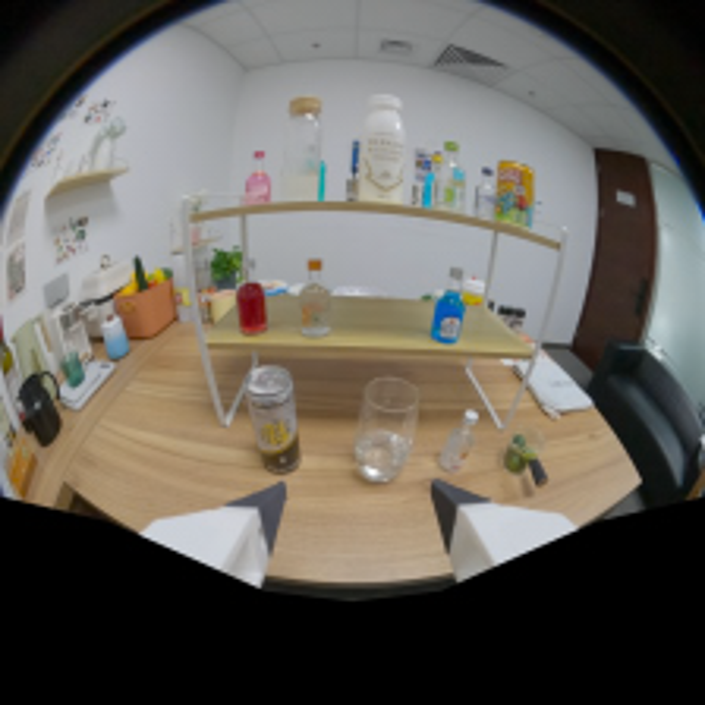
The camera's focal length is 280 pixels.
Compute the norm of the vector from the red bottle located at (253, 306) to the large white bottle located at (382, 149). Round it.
About 0.25 m.
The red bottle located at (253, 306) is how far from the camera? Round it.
About 0.33 m.
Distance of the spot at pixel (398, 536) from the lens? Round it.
About 0.27 m.
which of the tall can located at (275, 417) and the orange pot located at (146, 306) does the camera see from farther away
The orange pot.
